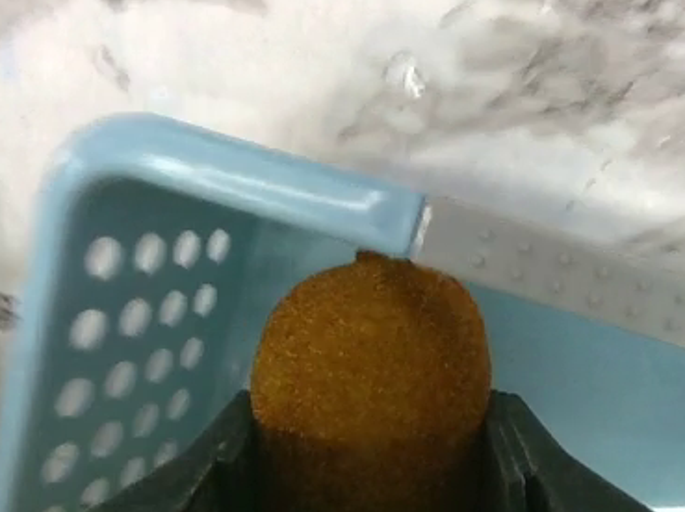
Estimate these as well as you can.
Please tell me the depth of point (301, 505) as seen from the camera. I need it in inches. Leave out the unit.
4.7
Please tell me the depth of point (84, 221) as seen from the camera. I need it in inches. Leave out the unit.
5.4
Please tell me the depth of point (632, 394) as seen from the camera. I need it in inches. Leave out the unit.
7.4
